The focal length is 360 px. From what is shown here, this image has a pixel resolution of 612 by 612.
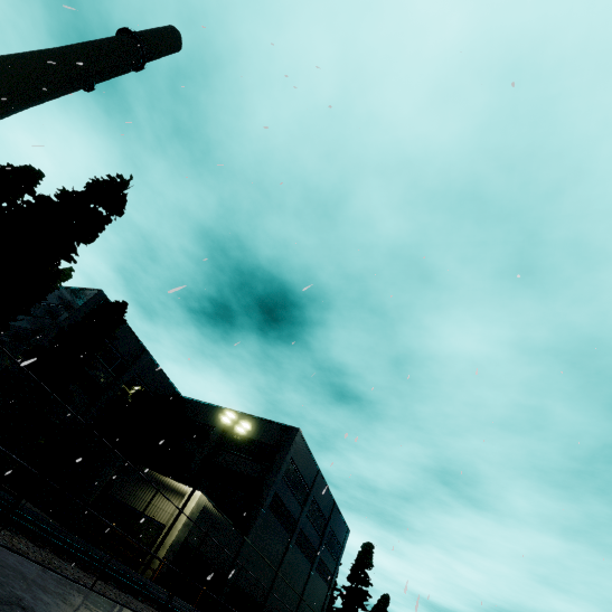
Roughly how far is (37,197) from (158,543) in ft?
66.4

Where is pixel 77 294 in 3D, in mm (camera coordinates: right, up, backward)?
(-21913, 1077, -33423)

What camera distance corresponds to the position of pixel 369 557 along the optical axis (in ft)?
203

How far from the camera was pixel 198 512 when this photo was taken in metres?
23.0

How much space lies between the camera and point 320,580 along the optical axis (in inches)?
1646

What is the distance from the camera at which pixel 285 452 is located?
32704mm

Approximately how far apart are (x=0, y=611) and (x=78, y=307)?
33.0 meters

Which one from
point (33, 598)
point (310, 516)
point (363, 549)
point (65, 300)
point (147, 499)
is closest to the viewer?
point (33, 598)

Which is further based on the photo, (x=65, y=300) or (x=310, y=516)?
(x=310, y=516)

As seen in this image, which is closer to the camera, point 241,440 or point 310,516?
point 241,440

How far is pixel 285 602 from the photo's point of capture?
114 ft

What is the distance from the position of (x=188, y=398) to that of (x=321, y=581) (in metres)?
26.4

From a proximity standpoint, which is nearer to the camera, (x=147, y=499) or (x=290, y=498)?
(x=147, y=499)

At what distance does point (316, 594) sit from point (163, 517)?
2850cm

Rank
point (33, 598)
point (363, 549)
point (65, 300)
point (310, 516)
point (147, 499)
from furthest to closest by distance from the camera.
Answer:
point (363, 549) → point (310, 516) → point (65, 300) → point (147, 499) → point (33, 598)

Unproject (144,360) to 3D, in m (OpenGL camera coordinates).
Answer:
(-17.04, -5.76, -37.05)

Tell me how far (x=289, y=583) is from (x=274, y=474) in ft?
42.4

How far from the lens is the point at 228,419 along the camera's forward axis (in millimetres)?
25173

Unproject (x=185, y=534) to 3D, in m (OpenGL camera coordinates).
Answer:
(-7.57, -14.18, -22.04)

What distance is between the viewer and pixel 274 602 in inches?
1291

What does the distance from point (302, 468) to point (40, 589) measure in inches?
1342

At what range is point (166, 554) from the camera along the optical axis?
2080 cm

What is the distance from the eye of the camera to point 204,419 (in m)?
38.6
